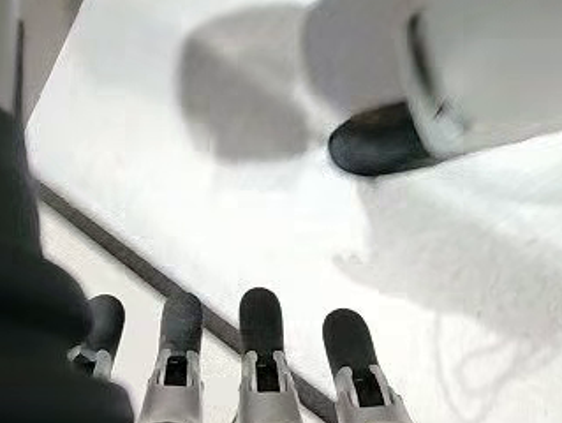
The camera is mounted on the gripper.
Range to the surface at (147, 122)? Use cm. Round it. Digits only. 60
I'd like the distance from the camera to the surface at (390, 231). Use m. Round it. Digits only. 0.58
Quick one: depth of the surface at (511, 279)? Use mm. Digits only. 570
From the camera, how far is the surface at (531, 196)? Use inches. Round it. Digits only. 22
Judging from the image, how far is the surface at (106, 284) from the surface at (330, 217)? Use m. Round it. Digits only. 0.24
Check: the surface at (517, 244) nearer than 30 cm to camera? No.
